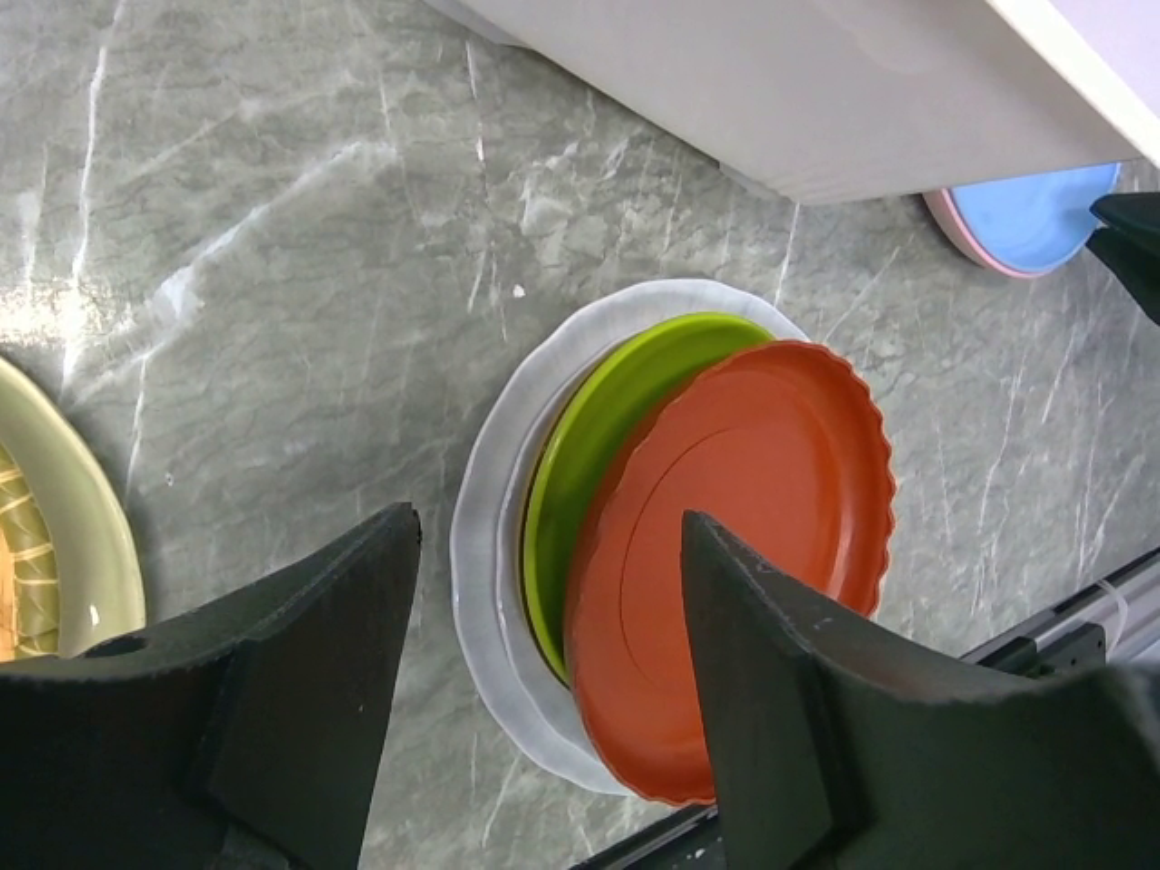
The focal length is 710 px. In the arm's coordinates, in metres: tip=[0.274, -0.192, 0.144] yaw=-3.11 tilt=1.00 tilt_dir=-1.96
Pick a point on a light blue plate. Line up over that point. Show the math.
Light blue plate: at (1028, 222)
Spot straight below the gripper: (375, 484)
Offset right in the image ≈ 0.400 m
Offset up in the image ≈ 0.155 m
Image right, in the arm's axes = (cos(yaw), sin(yaw)) = (cos(-3.11), sin(-3.11)) = (-1.000, -0.032)
Image up, in the arm's axes = (-sin(yaw), cos(yaw)) = (0.032, -1.000)
Move = offset right × image right + offset up × image up = 0.400 × (-1.000, -0.032) + 0.155 × (0.032, -1.000) = (-0.395, -0.168) m
Target = tip + move = (0.274, -0.192) + (-0.395, -0.168) = (-0.121, -0.360) m
Distance to move = √((-0.395)² + (-0.168)²) = 0.429 m
Lined up already (within 0.02 m)? 0.429 ≥ 0.02, so no
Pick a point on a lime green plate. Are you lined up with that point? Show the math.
Lime green plate: at (655, 363)
Spot straight below the gripper: (375, 484)
Offset right in the image ≈ 0.072 m
Offset up in the image ≈ 0.043 m
Image right, in the arm's axes = (cos(yaw), sin(yaw)) = (cos(-3.11), sin(-3.11)) = (-1.000, -0.032)
Image up, in the arm's axes = (-sin(yaw), cos(yaw)) = (0.032, -1.000)
Move = offset right × image right + offset up × image up = 0.072 × (-1.000, -0.032) + 0.043 × (0.032, -1.000) = (-0.071, -0.045) m
Target = tip + move = (0.274, -0.192) + (-0.071, -0.045) = (0.203, -0.237) m
Distance to move = √((-0.071)² + (-0.045)²) = 0.084 m
Lined up (within 0.02 m)? 0.084 ≥ 0.02, so no
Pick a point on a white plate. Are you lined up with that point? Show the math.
White plate: at (533, 707)
Spot straight below the gripper: (375, 484)
Offset right in the image ≈ 0.044 m
Offset up in the image ≈ -0.076 m
Image right, in the arm's axes = (cos(yaw), sin(yaw)) = (cos(-3.11), sin(-3.11)) = (-1.000, -0.032)
Image up, in the arm's axes = (-sin(yaw), cos(yaw)) = (0.032, -1.000)
Move = offset right × image right + offset up × image up = 0.044 × (-1.000, -0.032) + (-0.076) × (0.032, -1.000) = (-0.046, 0.075) m
Target = tip + move = (0.274, -0.192) + (-0.046, 0.075) = (0.228, -0.117) m
Distance to move = √((-0.046)² + 0.075²) = 0.088 m
Lined up (within 0.02 m)? 0.088 ≥ 0.02, so no
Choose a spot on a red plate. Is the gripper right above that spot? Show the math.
Red plate: at (771, 444)
Spot straight below the gripper: (375, 484)
Offset right in the image ≈ 0.137 m
Offset up in the image ≈ 0.016 m
Image right, in the arm's axes = (cos(yaw), sin(yaw)) = (cos(-3.11), sin(-3.11)) = (-1.000, -0.032)
Image up, in the arm's axes = (-sin(yaw), cos(yaw)) = (0.032, -1.000)
Move = offset right × image right + offset up × image up = 0.137 × (-1.000, -0.032) + 0.016 × (0.032, -1.000) = (-0.136, -0.020) m
Target = tip + move = (0.274, -0.192) + (-0.136, -0.020) = (0.138, -0.212) m
Distance to move = √((-0.136)² + (-0.020)²) = 0.137 m
Lined up (within 0.02 m)? 0.137 ≥ 0.02, so no
